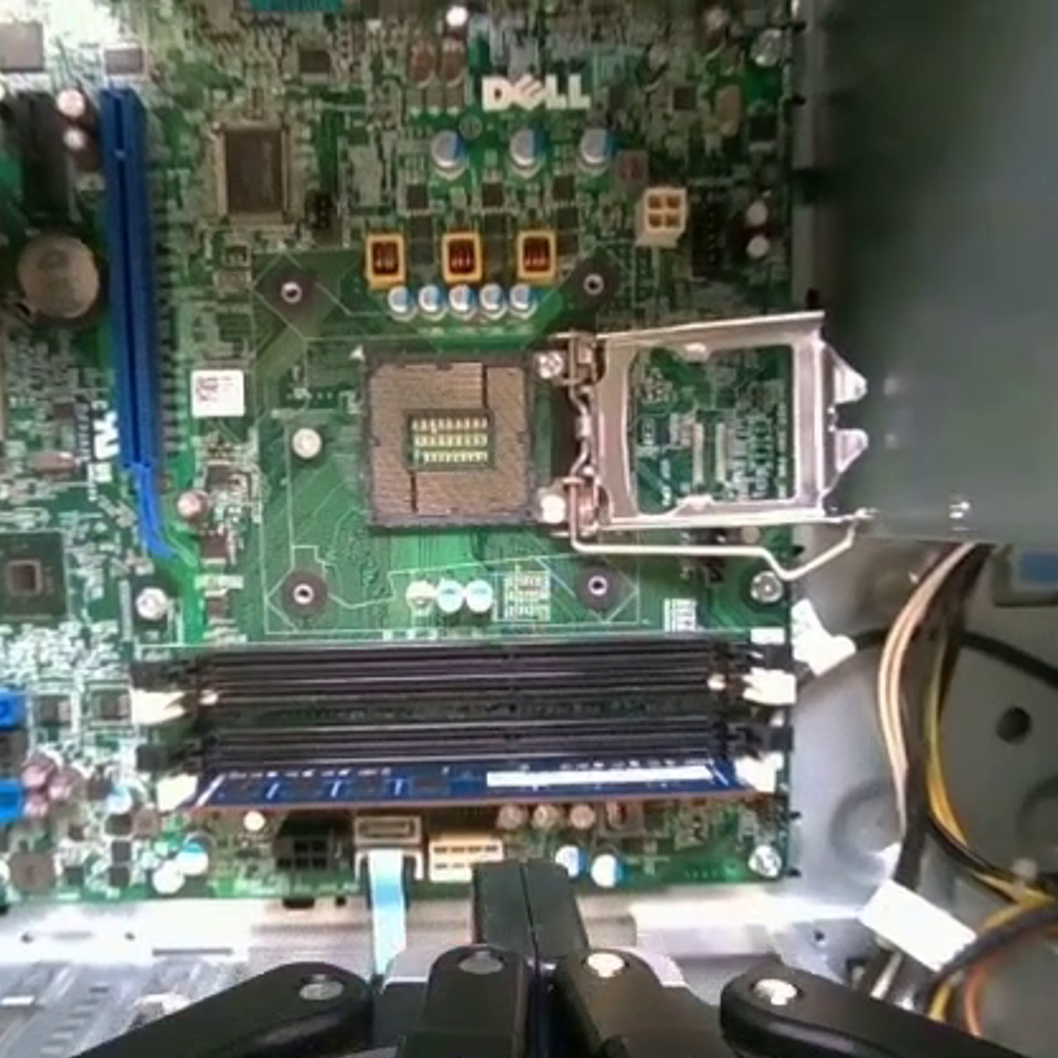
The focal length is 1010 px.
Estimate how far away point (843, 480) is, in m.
0.236
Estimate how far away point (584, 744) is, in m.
0.255
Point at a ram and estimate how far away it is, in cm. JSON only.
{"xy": [473, 785], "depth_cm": 24.0}
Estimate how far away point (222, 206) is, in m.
0.247
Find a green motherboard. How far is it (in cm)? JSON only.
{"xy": [293, 544], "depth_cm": 25.6}
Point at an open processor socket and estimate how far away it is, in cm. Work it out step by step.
Location: (457, 445)
Endpoints: (450, 361), (450, 526)
Size in pixels = 526 - 361 = 165 px
True size ~ 4.1 cm
Depth = focal length * true size / size in pixels = 1010 * 4.1 / 165 = 25.1 cm
